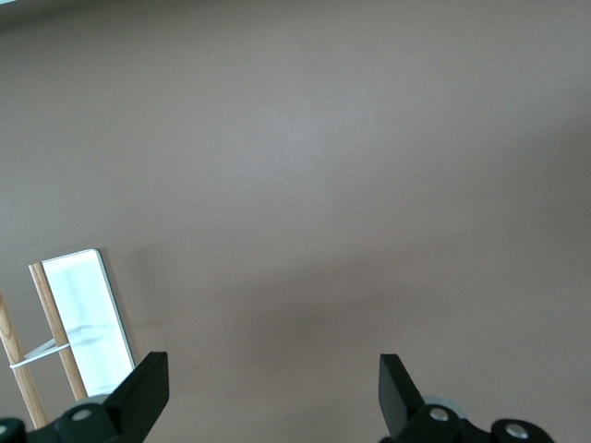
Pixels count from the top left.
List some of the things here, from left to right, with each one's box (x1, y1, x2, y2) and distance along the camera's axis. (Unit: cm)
wooden rack: [0, 262, 88, 428], 46.6 cm
rectangular mirror: [42, 249, 135, 396], 58.3 cm

